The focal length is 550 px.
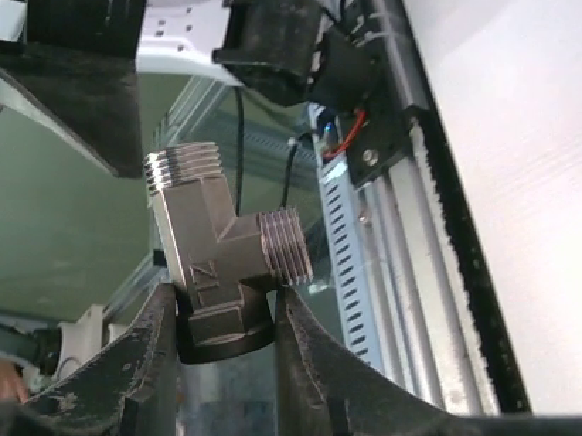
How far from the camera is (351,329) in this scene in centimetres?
48.4

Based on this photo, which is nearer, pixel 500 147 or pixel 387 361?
pixel 500 147

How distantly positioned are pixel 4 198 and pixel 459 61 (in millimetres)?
1402

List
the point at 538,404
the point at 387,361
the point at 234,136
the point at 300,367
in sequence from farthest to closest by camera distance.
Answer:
the point at 234,136, the point at 387,361, the point at 538,404, the point at 300,367

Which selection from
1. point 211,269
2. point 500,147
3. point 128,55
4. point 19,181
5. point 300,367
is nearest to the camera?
point 300,367

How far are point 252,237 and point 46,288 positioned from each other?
2.015 meters

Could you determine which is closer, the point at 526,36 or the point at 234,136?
the point at 526,36

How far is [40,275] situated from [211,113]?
1234 millimetres

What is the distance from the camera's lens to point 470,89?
43.8cm

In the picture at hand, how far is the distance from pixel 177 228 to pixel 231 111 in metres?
0.844

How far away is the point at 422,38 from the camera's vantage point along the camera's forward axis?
1.620ft

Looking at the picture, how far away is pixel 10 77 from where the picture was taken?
0.215 meters

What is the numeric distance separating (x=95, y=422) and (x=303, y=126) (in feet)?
1.907

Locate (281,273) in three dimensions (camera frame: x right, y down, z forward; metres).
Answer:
(-0.003, 0.014, 0.134)

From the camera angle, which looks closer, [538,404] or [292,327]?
[292,327]

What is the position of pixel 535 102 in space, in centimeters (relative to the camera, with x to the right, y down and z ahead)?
(16.3, -7.7, 38.9)

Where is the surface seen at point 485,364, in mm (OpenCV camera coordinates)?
(127, 97, 375)

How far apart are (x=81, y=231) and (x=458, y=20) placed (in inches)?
57.80

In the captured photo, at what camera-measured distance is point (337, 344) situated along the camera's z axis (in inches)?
4.01

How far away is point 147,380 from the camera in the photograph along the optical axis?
0.270ft

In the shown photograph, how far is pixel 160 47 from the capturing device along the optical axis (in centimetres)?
47.2

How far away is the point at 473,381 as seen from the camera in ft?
1.244

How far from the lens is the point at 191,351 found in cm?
12.8
